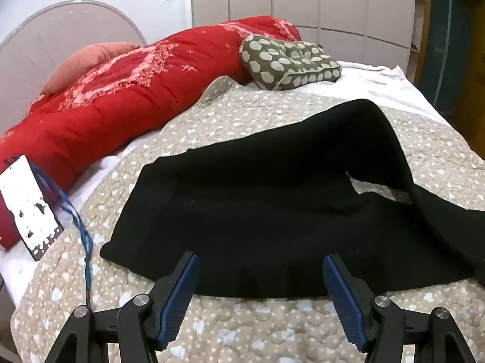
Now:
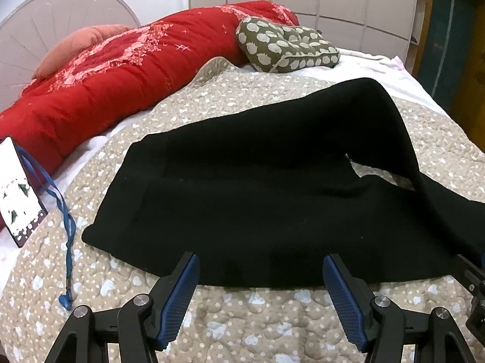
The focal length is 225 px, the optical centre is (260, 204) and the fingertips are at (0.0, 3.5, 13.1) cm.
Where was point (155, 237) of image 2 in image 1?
[169, 253]
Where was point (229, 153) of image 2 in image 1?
[234, 175]
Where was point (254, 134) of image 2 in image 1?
[256, 159]
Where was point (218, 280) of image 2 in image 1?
[227, 292]
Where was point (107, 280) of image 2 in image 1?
[125, 293]
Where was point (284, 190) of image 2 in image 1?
[286, 210]
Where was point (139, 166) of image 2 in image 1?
[151, 187]
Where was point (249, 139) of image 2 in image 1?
[253, 163]
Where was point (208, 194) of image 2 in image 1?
[216, 214]
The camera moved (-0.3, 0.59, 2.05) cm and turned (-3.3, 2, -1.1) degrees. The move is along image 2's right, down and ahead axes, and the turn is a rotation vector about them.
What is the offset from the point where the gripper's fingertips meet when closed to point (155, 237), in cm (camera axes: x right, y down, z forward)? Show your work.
In image 1: (169, 253)
Lens distortion: too large to triangulate
Estimated depth: about 18.6 cm
Right of the camera: about -9.5 cm
Down from the camera: about 3.0 cm
Offset = (right, down, depth) - fingertips = (-9.5, 3.0, 18.6) - (0.0, 3.5, 13.1) = (-9.5, -0.5, 5.5) cm
Would closing now pinch that exact spot? no
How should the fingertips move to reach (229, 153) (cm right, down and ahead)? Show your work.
In image 1: (234, 175)
Lens distortion: small
Without the rotation = (234, 175) rotated by (3.3, -2, 1.1) degrees = (226, 161)
Shift in y = 161 - 153 = 8 px, too small to triangulate
Estimated depth: about 24.1 cm
Right of the camera: about -3.4 cm
Down from the camera: about -5.6 cm
Offset = (right, down, depth) - fingertips = (-3.4, -5.6, 24.1) - (0.0, 3.5, 13.1) = (-3.4, -9.1, 11.0) cm
Would closing now pinch that exact spot? no
